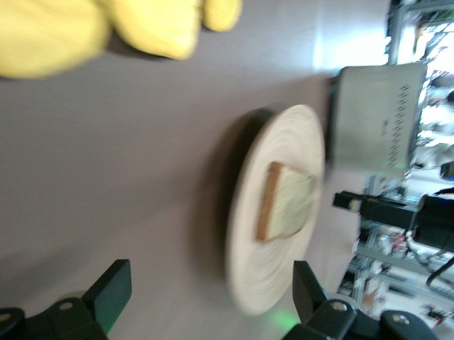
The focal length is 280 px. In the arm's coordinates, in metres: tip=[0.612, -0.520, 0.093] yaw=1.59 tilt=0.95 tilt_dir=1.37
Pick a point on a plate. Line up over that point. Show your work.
Plate: at (259, 267)
Spot straight below the gripper: (120, 235)
Offset right in the image ≈ 0.207 m
Offset up in the image ≈ -0.141 m
Image right, in the arm's axes = (cos(yaw), sin(yaw)) = (cos(1.59), sin(1.59)) = (-0.019, 1.000)
Image up, in the arm's axes = (-sin(yaw), cos(yaw)) = (-1.000, -0.019)
Move = offset right * image right + offset up * image up = 0.207 * (-0.019, 1.000) + (-0.141) * (-1.000, -0.019) = (0.137, 0.210) m
New position = tip + move = (0.612, -0.520) + (0.137, 0.210) = (0.749, -0.310) m
Length of the move = sqrt(0.137^2 + 0.210^2) = 0.251 m
Lined up before the move (within 0.02 m)? 0.251 >= 0.02, so no
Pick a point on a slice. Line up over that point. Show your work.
Slice: at (287, 195)
Spot straight below the gripper: (120, 235)
Offset right in the image ≈ 0.267 m
Offset up in the image ≈ -0.042 m (measured parallel to the ground, though from here the point appears above the landing spot)
Image right, in the arm's axes = (cos(yaw), sin(yaw)) = (cos(1.59), sin(1.59)) = (-0.019, 1.000)
Image up, in the arm's axes = (-sin(yaw), cos(yaw)) = (-1.000, -0.019)
Move = offset right * image right + offset up * image up = 0.267 * (-0.019, 1.000) + (-0.042) * (-1.000, -0.019) = (0.037, 0.268) m
New position = tip + move = (0.612, -0.520) + (0.037, 0.268) = (0.649, -0.252) m
Length of the move = sqrt(0.037^2 + 0.268^2) = 0.271 m
Lined up before the move (within 0.02 m)? 0.271 >= 0.02, so no
